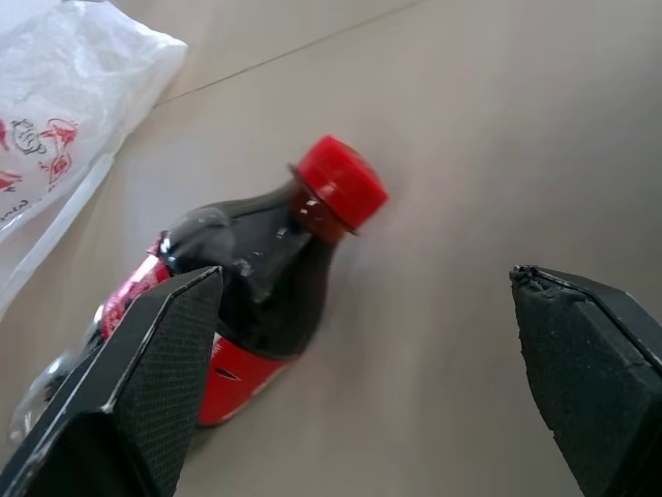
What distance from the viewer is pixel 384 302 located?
143 mm

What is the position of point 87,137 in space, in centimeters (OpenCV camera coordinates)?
(-16.8, -7.9, 28.6)

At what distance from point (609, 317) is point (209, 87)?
28.1 cm

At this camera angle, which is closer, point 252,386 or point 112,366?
point 112,366

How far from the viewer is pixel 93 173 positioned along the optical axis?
0.972 ft

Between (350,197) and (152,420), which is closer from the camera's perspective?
(152,420)

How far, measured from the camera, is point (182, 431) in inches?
2.89

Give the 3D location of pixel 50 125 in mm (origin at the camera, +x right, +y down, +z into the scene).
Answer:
(-186, -83, 273)

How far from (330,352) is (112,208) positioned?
218mm

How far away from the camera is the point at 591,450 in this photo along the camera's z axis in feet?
0.22

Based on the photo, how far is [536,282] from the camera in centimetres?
8.9

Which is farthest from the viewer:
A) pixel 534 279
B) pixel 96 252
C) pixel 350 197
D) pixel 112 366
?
pixel 96 252

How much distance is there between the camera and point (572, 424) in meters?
0.07

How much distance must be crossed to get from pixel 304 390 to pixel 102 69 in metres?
0.28

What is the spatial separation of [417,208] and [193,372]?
0.10 metres

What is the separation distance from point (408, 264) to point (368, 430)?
0.184 feet

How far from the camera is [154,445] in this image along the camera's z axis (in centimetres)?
6.3

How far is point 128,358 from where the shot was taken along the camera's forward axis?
61mm

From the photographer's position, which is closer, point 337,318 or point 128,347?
point 128,347

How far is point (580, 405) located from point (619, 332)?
1.5 centimetres

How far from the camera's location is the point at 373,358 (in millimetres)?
137

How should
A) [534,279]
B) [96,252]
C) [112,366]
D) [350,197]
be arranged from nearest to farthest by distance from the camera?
[112,366], [534,279], [350,197], [96,252]

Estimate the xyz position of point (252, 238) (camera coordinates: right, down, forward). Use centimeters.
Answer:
(-2.3, -0.3, 12.9)
